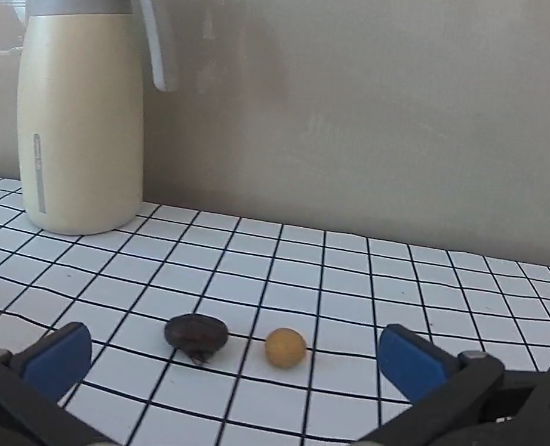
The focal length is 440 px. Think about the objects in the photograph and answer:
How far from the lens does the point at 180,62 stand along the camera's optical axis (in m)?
0.467

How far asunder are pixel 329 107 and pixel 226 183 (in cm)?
14.8

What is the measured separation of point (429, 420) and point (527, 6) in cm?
48.5

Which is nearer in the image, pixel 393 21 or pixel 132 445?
pixel 132 445

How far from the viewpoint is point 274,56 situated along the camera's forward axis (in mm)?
453

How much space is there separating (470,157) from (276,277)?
258mm

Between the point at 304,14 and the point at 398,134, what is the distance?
0.162 m

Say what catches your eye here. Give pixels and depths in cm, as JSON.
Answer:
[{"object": "dark wrinkled fruit", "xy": [197, 332], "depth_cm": 27.9}, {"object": "small yellow round fruit", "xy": [285, 347], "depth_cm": 28.3}, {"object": "checked tablecloth", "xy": [367, 295], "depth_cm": 38.6}]

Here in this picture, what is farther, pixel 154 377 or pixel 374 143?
pixel 374 143

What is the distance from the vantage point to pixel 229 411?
252 mm

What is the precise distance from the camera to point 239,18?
0.441 meters

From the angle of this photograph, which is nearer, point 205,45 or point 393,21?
point 393,21

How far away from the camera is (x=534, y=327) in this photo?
1.176 feet

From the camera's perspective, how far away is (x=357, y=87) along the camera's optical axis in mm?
453

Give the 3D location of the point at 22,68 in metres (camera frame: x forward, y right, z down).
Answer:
(0.358, -0.238, -0.150)

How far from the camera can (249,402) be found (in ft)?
0.853

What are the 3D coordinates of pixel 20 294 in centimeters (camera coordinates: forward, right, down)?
(31.7, -20.5, 5.9)

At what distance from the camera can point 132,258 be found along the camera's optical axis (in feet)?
1.285
